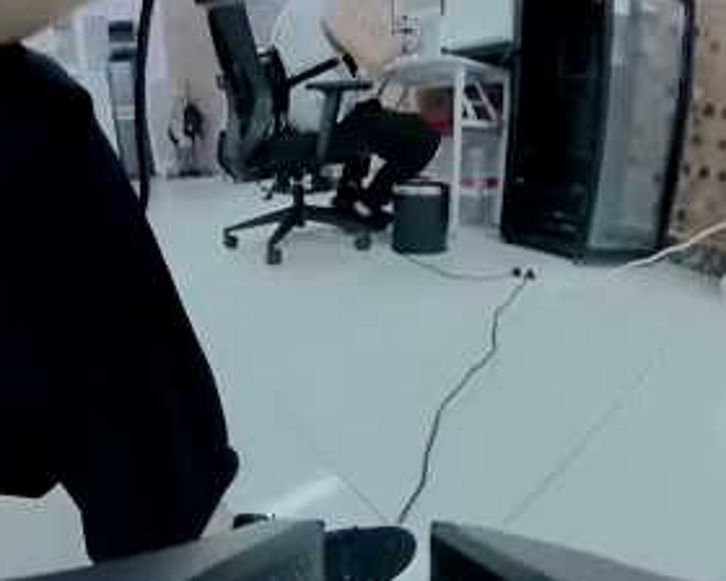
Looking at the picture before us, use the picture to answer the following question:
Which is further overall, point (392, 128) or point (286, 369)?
point (392, 128)

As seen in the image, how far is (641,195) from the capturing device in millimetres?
1311

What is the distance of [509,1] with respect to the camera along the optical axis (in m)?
1.282

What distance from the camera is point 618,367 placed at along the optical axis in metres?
0.736

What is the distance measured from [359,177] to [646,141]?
47.83 inches

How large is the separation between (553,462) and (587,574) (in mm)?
557

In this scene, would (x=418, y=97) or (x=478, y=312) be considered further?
(x=418, y=97)

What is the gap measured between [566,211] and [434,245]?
541mm

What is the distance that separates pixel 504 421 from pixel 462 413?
0.073m

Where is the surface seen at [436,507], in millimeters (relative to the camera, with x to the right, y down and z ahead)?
(98, 289, 468)

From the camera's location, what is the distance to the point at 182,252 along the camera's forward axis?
1757 mm

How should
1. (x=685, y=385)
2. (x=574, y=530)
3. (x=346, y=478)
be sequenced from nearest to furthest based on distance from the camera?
(x=574, y=530) < (x=346, y=478) < (x=685, y=385)

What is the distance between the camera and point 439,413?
649mm

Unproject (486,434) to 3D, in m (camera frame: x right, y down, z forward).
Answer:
(0.201, 0.233, 0.590)

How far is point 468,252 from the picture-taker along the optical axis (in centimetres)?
151.7

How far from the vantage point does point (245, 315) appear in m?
1.079

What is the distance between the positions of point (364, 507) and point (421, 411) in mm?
224

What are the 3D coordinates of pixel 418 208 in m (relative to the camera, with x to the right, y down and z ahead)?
(0.210, -0.313, 1.471)

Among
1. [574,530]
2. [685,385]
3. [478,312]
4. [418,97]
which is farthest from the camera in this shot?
[418,97]

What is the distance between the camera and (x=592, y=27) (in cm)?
114.2

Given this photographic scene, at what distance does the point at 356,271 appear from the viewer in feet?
4.460

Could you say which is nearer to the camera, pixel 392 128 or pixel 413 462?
pixel 413 462

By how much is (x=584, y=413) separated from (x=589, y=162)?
3.394 feet
